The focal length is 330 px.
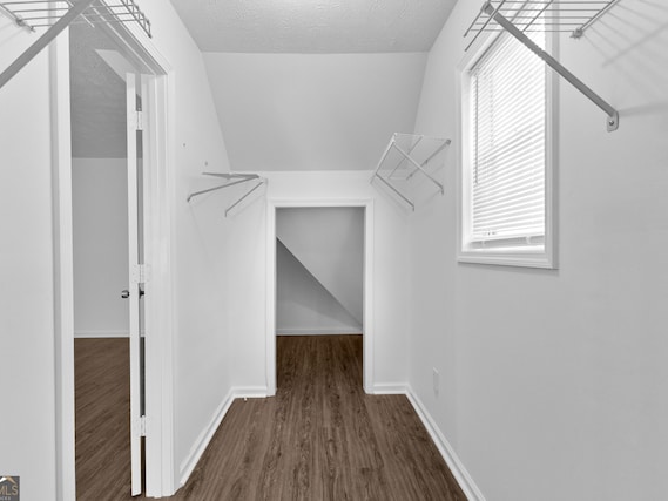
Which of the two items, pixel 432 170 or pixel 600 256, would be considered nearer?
pixel 600 256

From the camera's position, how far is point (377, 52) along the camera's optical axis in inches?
84.8

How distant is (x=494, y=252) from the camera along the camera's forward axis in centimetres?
139

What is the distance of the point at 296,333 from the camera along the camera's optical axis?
4684 mm

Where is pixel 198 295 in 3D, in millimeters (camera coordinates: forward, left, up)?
(1964, 823, -271)

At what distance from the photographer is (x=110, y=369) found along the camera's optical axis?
321cm

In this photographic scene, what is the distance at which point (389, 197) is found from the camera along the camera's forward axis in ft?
9.28

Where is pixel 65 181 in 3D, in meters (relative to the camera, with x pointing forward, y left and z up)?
(0.88, 0.75, 0.19)

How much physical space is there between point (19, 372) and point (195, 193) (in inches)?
50.1

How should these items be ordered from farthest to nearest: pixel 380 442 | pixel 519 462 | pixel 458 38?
pixel 380 442
pixel 458 38
pixel 519 462

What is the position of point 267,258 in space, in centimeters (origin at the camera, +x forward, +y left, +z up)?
(276, 57, -7)

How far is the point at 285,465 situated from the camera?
1.84 meters

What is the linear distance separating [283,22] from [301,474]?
250cm

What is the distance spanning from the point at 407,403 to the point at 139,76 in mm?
2785

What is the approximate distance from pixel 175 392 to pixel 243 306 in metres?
1.16

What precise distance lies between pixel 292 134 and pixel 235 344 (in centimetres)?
178

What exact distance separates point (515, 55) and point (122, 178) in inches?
179

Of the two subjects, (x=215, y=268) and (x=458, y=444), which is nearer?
(x=458, y=444)

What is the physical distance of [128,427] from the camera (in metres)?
2.20

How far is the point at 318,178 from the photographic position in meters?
2.82

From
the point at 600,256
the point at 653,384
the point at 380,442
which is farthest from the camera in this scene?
the point at 380,442

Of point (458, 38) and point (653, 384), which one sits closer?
point (653, 384)

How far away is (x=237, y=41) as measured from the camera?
6.57 ft
